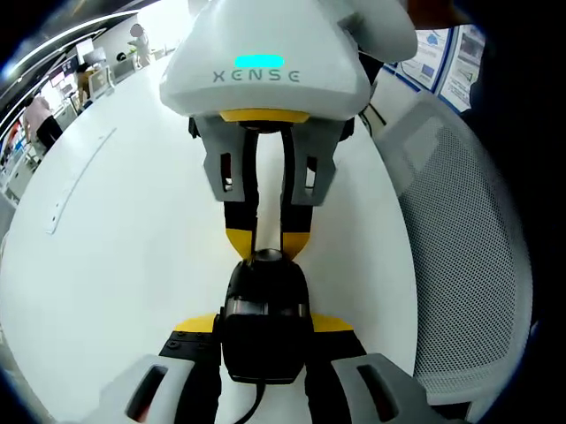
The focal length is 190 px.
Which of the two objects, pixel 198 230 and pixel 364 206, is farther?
pixel 364 206

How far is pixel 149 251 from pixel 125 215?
0.073m

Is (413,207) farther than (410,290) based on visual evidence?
Yes

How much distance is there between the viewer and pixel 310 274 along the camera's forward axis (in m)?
0.173

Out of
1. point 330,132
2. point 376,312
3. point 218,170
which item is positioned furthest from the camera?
point 376,312

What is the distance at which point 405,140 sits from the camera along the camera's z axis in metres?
0.250

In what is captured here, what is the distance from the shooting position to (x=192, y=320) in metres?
0.087

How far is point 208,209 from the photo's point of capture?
0.200 m

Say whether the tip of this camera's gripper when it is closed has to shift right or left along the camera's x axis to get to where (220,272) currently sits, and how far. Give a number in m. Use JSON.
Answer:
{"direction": "left", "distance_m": 0.053}

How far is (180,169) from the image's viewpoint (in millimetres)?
229

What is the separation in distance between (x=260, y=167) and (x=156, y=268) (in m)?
0.173

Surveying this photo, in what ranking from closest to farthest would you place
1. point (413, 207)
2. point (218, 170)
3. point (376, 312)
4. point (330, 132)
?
point (330, 132)
point (218, 170)
point (376, 312)
point (413, 207)

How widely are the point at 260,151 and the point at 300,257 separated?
0.157 metres

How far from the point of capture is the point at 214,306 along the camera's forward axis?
153 mm

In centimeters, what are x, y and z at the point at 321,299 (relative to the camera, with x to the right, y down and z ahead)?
(4.6, 7.0, 16.1)

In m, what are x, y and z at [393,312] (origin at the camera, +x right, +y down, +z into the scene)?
(0.129, 0.094, 0.154)

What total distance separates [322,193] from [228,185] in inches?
2.57

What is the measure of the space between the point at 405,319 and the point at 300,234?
159 mm

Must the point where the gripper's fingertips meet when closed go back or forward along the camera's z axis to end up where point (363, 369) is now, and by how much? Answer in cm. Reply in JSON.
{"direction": "back", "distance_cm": 7.0}

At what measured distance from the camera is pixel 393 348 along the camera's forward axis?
0.134 m

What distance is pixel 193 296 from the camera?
0.511ft

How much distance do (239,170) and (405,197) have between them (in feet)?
0.890

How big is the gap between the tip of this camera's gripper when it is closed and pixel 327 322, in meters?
0.040

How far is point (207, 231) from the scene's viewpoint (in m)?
0.188

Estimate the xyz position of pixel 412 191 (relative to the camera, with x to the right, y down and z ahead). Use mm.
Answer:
(225, -53, 236)

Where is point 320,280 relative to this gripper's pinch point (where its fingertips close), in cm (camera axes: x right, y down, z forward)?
(4.2, -0.4, 5.5)

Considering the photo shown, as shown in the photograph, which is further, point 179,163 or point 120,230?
point 179,163
